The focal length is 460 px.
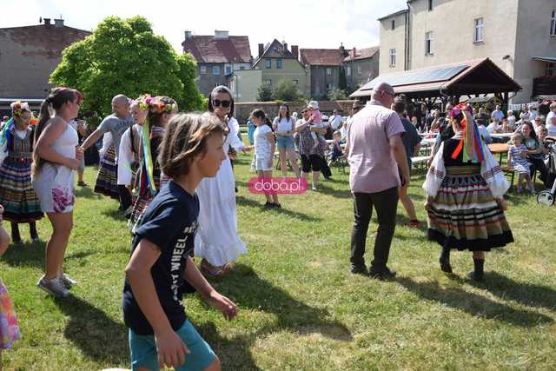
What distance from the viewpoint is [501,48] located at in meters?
28.7

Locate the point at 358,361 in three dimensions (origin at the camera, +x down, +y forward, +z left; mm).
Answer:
(1278, 3330, -582)

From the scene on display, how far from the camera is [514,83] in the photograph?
22875 millimetres

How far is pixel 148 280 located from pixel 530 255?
5349 millimetres

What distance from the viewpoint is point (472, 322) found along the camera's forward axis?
154 inches

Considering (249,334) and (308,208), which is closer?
(249,334)

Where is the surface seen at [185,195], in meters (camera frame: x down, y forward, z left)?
(0.04, 1.91, 0.38)

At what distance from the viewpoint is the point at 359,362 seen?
332 centimetres

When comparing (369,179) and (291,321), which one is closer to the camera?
(291,321)

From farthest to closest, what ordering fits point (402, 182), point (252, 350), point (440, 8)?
point (440, 8) → point (402, 182) → point (252, 350)

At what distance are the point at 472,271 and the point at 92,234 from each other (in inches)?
209

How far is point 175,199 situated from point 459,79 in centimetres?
2281

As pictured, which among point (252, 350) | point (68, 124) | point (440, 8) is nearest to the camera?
point (252, 350)

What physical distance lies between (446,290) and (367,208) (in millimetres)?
1151

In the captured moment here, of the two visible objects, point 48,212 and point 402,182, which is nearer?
point 48,212

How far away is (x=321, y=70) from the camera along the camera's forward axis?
7175cm

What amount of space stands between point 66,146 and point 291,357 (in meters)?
2.71

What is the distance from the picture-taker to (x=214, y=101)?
4.97m

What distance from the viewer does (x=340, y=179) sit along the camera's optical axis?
12203 mm

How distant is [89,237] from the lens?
6.76 metres

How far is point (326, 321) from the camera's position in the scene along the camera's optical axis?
157 inches

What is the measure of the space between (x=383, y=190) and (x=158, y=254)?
3428mm

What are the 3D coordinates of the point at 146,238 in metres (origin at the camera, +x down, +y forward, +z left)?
(0.20, 1.75, 0.50)
